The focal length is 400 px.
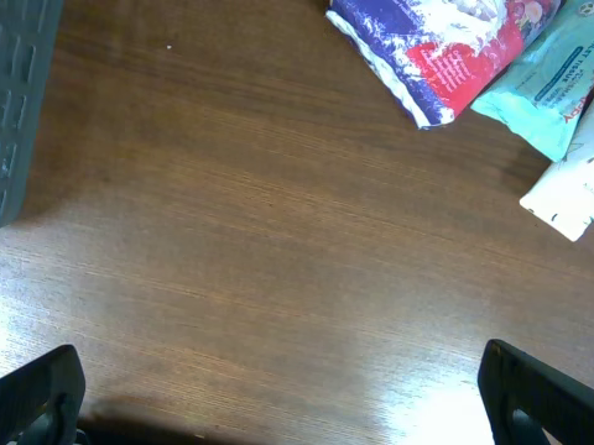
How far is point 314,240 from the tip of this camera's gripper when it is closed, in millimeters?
267

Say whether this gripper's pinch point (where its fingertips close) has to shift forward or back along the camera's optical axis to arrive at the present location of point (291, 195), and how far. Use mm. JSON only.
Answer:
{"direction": "forward", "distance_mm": 260}

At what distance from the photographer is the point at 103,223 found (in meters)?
0.348

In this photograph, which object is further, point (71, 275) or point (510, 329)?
point (510, 329)

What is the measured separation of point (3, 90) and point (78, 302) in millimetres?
184

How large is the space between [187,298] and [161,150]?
134mm

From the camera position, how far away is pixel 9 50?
0.262 metres

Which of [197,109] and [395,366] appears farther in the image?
[395,366]

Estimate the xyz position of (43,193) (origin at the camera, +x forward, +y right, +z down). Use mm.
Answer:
(342, -221, -25)

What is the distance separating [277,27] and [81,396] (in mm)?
323

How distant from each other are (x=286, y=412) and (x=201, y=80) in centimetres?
31.1

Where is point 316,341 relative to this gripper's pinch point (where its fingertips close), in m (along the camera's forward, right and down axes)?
(0.276, 0.021, 0.076)

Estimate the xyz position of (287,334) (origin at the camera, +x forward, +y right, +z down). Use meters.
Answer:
(0.369, -0.009, 0.103)

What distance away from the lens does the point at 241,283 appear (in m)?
0.361

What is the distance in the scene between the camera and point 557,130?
1.079ft

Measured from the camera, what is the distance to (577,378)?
390 millimetres

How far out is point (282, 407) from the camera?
14.80 inches

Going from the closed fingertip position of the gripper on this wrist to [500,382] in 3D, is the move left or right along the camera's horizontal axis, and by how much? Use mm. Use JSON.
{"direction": "right", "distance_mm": 48}

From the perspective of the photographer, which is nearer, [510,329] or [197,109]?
[197,109]

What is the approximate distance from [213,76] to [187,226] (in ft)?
0.433

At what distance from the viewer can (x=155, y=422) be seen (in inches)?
14.54

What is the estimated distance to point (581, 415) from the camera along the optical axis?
0.067 metres

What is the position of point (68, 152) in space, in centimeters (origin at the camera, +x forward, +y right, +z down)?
(33.9, -19.8, -6.0)

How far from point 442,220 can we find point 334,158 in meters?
0.113

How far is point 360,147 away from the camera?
1.163ft
